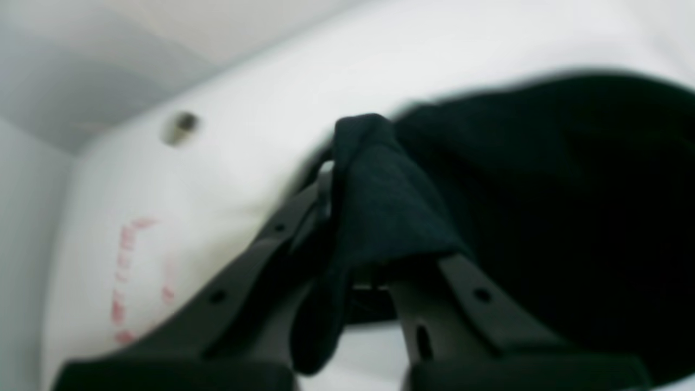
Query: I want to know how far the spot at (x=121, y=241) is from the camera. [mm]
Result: 403
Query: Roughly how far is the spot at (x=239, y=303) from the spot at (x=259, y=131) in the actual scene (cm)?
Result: 34.5
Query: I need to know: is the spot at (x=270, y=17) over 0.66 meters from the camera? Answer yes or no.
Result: no
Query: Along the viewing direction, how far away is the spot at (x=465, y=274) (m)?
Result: 0.071
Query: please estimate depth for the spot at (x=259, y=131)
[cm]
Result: 37.4
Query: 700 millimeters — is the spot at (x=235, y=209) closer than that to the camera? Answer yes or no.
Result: yes
